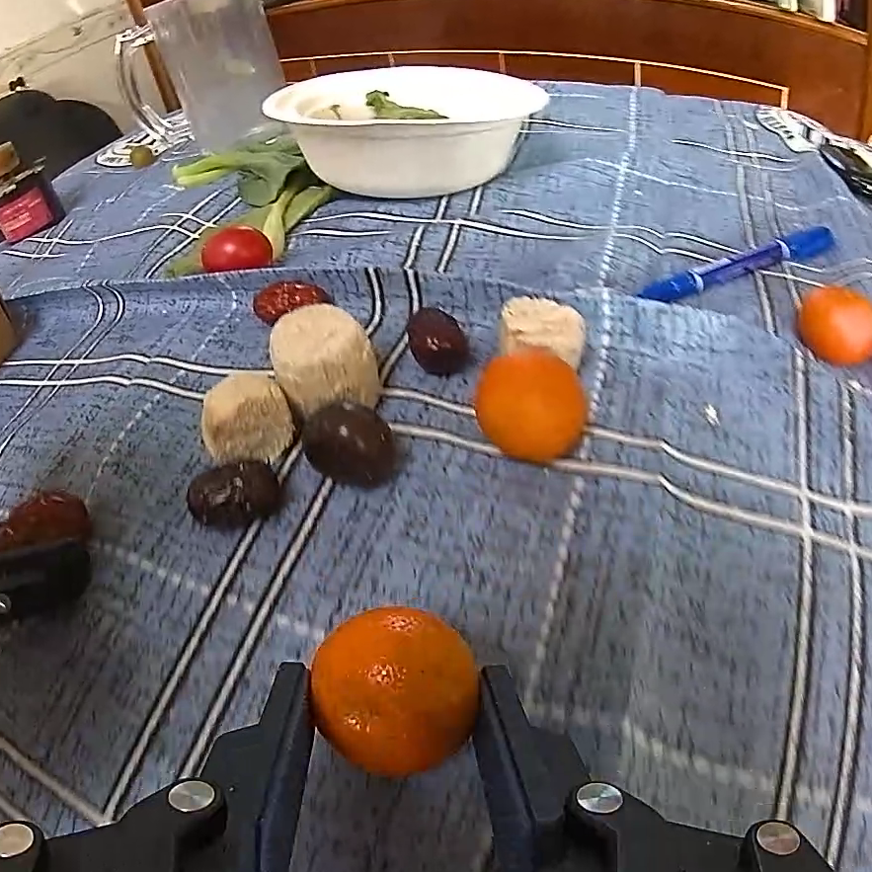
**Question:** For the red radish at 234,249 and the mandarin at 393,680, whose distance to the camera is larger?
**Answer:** It's the red radish.

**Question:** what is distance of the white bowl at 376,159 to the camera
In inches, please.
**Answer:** Maybe 10.0 inches.

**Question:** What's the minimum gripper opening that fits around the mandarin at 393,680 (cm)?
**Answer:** Maybe 3.1 centimetres.

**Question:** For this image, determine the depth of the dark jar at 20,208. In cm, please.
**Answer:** Roughly 38.2 centimetres from the viewpoint.

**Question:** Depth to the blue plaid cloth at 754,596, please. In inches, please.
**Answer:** About 5.2 inches.

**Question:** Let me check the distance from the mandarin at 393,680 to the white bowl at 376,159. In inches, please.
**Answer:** About 9.9 inches, straight-line.

